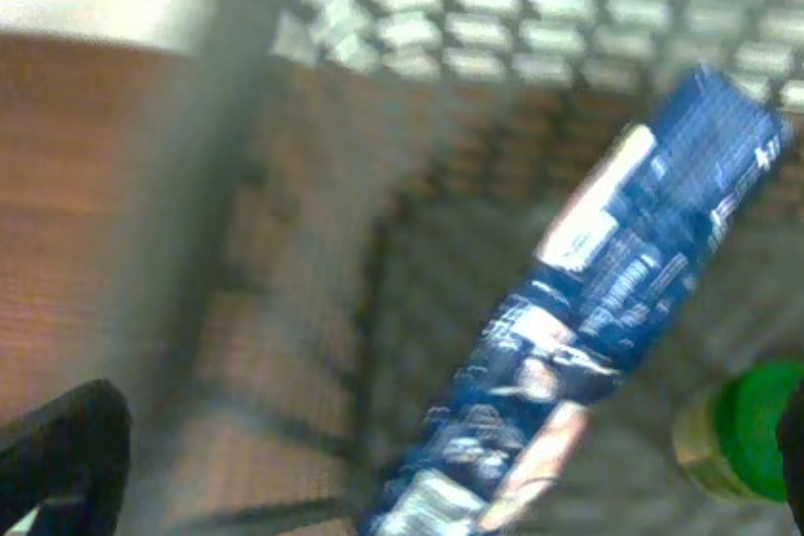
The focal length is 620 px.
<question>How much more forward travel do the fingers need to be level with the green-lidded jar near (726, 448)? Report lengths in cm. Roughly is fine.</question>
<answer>Something like 15 cm.</answer>
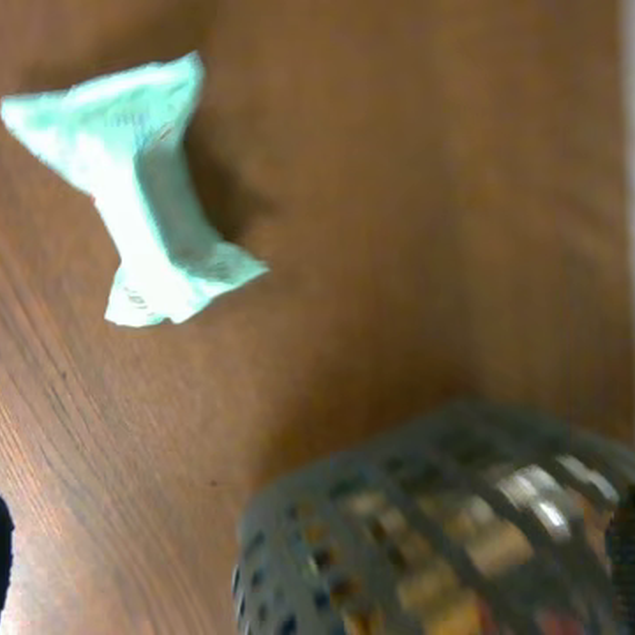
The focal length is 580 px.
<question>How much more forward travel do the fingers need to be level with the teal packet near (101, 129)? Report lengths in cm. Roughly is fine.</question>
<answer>Something like 18 cm.</answer>
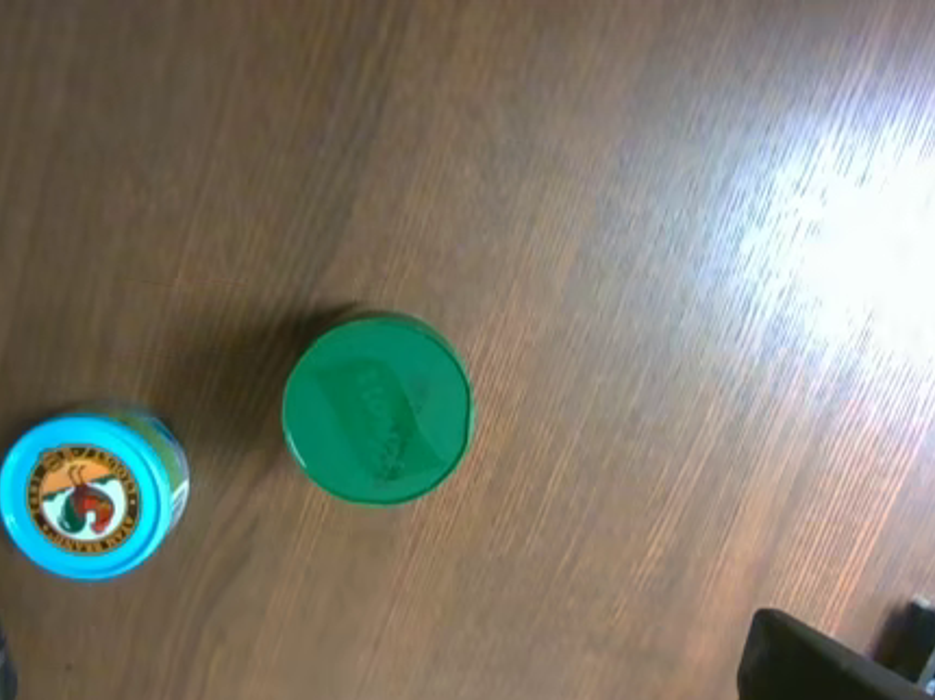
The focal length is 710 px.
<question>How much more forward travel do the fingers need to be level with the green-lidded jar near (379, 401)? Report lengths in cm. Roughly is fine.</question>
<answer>Something like 14 cm.</answer>
